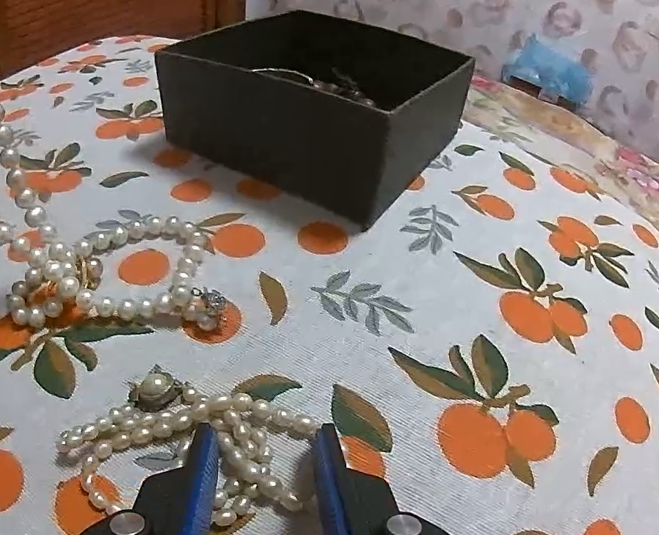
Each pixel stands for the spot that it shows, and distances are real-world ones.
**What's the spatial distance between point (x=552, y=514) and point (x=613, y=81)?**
As the crow flies, point (x=552, y=514) to point (x=613, y=81) is 208.1 centimetres.

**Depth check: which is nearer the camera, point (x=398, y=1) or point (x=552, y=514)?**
For point (x=398, y=1) versus point (x=552, y=514), closer to the camera is point (x=552, y=514).

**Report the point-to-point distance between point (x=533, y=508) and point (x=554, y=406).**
The Euclidean distance from point (x=533, y=508) to point (x=554, y=406) measures 4.1 centimetres.

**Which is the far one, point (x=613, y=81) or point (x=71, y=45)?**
Comparing point (x=613, y=81) with point (x=71, y=45), the object at greater depth is point (x=613, y=81).

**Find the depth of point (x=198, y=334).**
The scene depth at point (x=198, y=334) is 15.0 centimetres.

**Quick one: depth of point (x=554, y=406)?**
Seen from the camera, point (x=554, y=406) lies at a depth of 14.6 centimetres.

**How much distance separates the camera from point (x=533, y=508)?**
Relative to the camera, point (x=533, y=508) sits at a depth of 11.8 centimetres.

